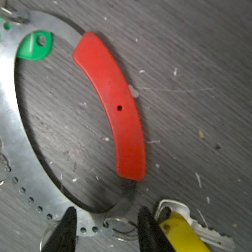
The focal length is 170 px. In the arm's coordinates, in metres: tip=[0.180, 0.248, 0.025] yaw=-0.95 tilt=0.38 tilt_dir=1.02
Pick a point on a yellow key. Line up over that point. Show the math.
Yellow key: pixel (186, 240)
Where the gripper would land: (109, 198)
Gap right in the picture ≈ 0.046 m
Gap up in the picture ≈ -0.016 m
Picture right, in the arm's axes = (cos(yaw), sin(yaw)) = (cos(-0.95), sin(-0.95)) = (0.582, -0.813)
Picture up, in the arm's axes = (-sin(yaw), cos(yaw)) = (0.813, 0.582)
Move = gap right × picture right + gap up × picture up = 0.046 × (0.582, -0.813) + (-0.016) × (0.813, 0.582) = (0.014, -0.047) m
Goal = tip + move = (0.180, 0.248) + (0.014, -0.047) = (0.194, 0.201) m
Length of the move = √(0.014² + (-0.047)²) = 0.049 m
Lined up to begin with (within 0.02 m)? 0.049 ≥ 0.02, so no
